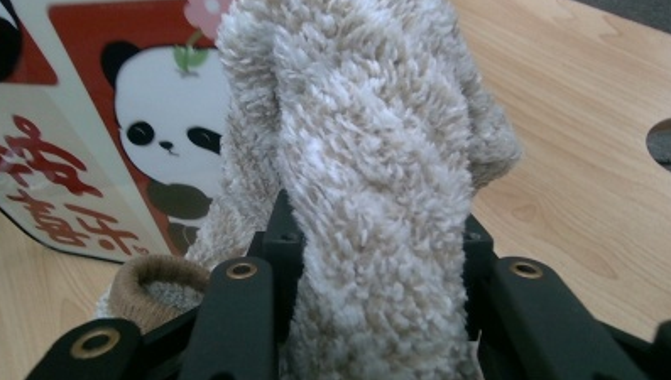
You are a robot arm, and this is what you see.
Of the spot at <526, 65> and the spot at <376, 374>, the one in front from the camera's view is the spot at <376, 374>.
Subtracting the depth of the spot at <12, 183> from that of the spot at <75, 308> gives 3.7 centimeters.
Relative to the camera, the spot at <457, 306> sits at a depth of 7.2 centimeters.
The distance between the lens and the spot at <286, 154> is 8.2 centimeters.
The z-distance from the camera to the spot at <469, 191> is 7.9 centimeters.
